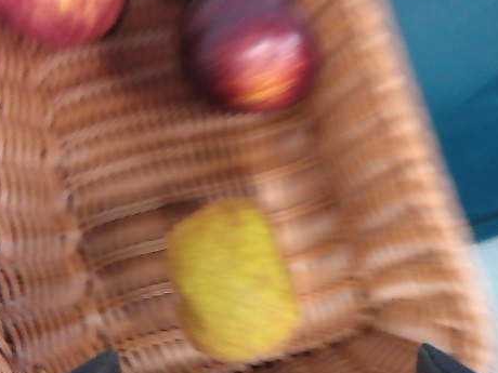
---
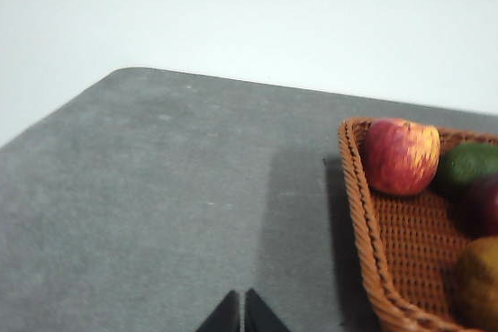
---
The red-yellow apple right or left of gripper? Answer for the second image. right
